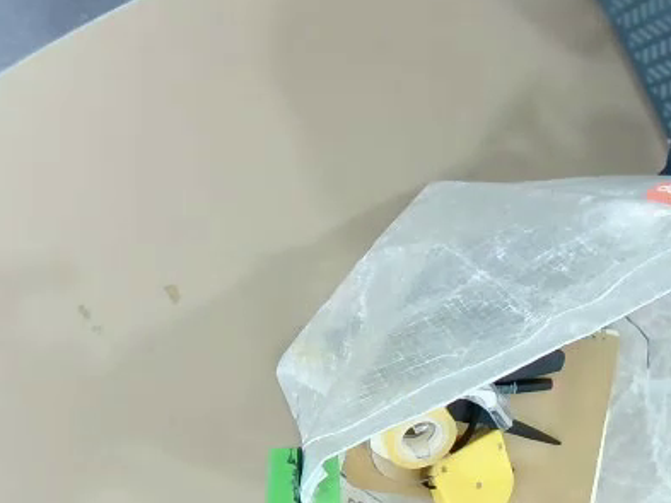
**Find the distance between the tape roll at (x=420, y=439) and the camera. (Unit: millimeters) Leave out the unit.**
362

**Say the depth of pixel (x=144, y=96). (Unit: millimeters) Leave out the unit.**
389

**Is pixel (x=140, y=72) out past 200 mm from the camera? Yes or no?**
Yes.

